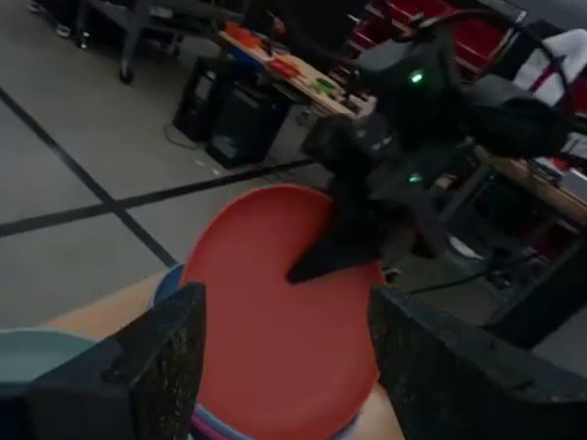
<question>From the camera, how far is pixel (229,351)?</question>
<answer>It's 0.34 meters away.</answer>
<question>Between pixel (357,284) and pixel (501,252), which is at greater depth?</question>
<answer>That would be pixel (501,252).</answer>
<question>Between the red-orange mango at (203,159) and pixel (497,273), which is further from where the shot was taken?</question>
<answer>I'd need a view that shows the red-orange mango, and this one doesn't.</answer>
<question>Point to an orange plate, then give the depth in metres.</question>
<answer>(284,307), 0.38 meters</answer>
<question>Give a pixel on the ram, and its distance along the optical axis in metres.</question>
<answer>I'd need a view that shows the ram, and this one doesn't.</answer>
